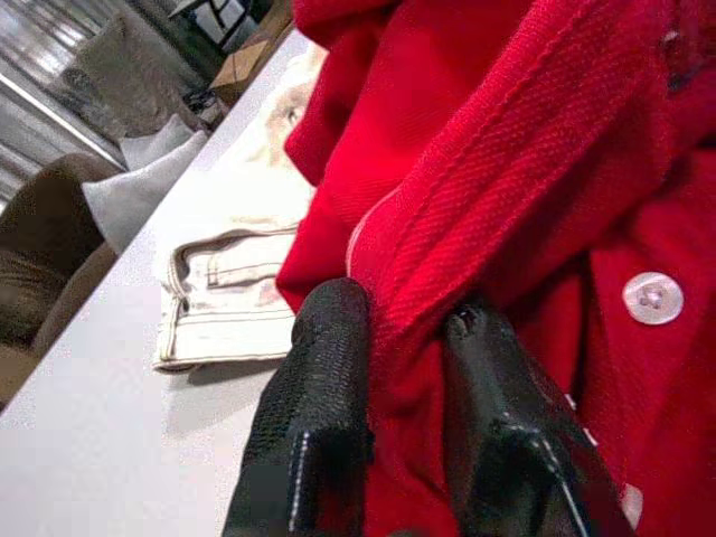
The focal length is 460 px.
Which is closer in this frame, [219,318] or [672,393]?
[672,393]

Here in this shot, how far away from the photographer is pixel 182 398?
0.326 m

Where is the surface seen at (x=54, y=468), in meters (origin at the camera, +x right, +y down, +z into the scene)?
(-0.267, 0.174, 0.393)

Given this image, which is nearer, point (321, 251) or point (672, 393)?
point (672, 393)

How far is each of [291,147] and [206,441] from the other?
192 mm

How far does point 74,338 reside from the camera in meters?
0.532

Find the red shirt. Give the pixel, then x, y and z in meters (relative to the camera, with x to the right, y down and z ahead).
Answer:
[470,257], at (0.018, -0.002, 0.074)

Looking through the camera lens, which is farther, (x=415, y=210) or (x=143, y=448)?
(x=143, y=448)

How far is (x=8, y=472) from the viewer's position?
0.448 metres

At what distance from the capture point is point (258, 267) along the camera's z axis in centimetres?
30.0

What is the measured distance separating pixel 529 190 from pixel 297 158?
0.543 feet

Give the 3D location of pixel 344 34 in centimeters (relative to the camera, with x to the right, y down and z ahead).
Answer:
(-0.6, -8.6, 16.6)

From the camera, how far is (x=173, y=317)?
0.313m

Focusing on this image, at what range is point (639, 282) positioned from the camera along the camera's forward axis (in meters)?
0.085

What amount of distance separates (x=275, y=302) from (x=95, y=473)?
209 mm

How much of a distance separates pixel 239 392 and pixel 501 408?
0.846ft

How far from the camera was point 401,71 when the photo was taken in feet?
0.406

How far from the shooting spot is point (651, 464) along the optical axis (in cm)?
8.3
